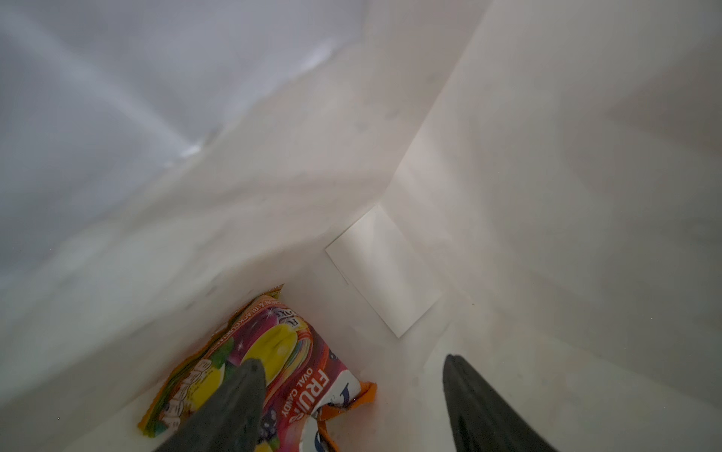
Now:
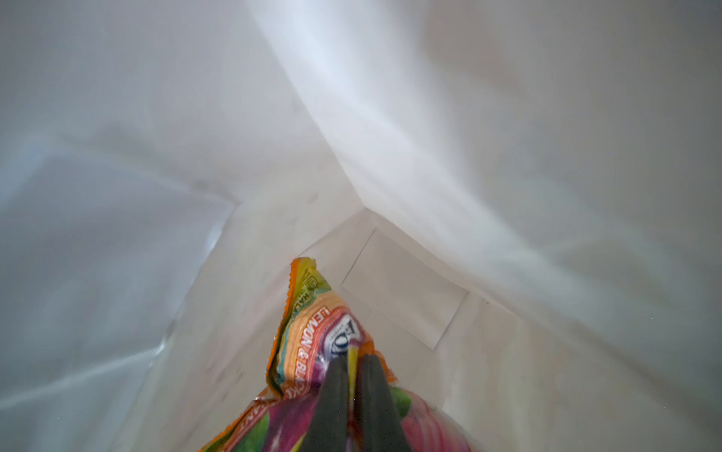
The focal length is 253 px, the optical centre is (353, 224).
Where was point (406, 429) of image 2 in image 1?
moved
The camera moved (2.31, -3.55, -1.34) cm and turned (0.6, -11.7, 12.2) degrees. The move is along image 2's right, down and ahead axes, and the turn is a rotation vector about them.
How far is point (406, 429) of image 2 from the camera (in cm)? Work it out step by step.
Same point in image 1: it moved, so can't triangulate
Estimated depth ≈ 7.5 cm
